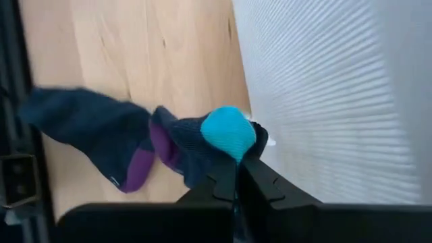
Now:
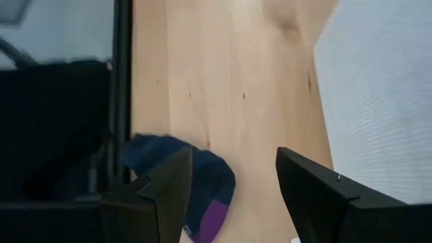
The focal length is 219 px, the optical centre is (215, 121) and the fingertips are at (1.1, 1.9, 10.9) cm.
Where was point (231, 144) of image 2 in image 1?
[153, 93]
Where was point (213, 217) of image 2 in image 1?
[139, 164]
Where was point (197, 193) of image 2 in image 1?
[119, 144]
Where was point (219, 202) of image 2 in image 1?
[144, 150]
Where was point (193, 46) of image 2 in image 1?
out of view
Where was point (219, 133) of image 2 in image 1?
[139, 82]
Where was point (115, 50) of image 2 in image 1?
out of view
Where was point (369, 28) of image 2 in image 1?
out of view
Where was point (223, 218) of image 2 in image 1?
[149, 165]
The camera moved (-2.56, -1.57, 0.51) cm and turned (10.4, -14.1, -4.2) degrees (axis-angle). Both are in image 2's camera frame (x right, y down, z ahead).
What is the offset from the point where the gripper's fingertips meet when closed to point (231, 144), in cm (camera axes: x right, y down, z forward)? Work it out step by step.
Same point in image 1: (153, 93)
Lens distortion: small
Corrected for the turn = (153, 93) rotated by (-10.4, 14.1, 4.2) degrees = (209, 131)
Parallax in x = 209 − 231 = -22 px
Pixels from centre = 209 − 215 = -6 px
Depth = (focal length × move right − pixels from centre × move ahead) ÷ parallax = (219 × (-2.56) − (-6) × 0.51) ÷ (-22) = (-560.64 − (-3.06)) ÷ (-22) = -557.58 ÷ (-22) = 25.3 cm
Right of the camera = (x − centre x) × depth ÷ focal length = (231 − 215) × 25.3 ÷ 219 = 1.8 cm
Down from the camera = (y − centre y) × depth ÷ focal length = (144 − 121) × 25.3 ÷ 219 = 2.7 cm
From the fingertips = (right, down, depth) − fingertips = (1.8, 2.7, 25.3) − (1.1, 1.9, 10.9) = (0.7, 0.8, 14.4) cm
Between the fingers? no
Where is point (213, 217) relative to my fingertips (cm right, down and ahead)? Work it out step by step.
Same point in image 1: (139, 164)
Lens distortion: small
Corrected for the turn = (139, 164) rotated by (-10.4, 14.1, 4.2) degrees = (189, 200)
Parallax in x = 189 − 213 = -24 px
Pixels from centre = 189 − 215 = -26 px
Depth = (focal length × move right − pixels from centre × move ahead) ÷ parallax = (219 × (-2.56) − (-26) × 0.51) ÷ (-24) = (-560.64 − (-13.26)) ÷ (-24) = -547.38 ÷ (-24) = 22.8 cm
Right of the camera = (x − centre x) × depth ÷ focal length = (213 − 215) × 22.8 ÷ 219 = -0.2 cm
Down from the camera = (y − centre y) × depth ÷ focal length = (217 − 121) × 22.8 ÷ 219 = 10.0 cm
From the fingertips = (right, down, depth) − fingertips = (-0.2, 10.0, 22.8) − (1.1, 1.9, 10.9) = (-1.3, 8.1, 11.9) cm
Between the fingers? no
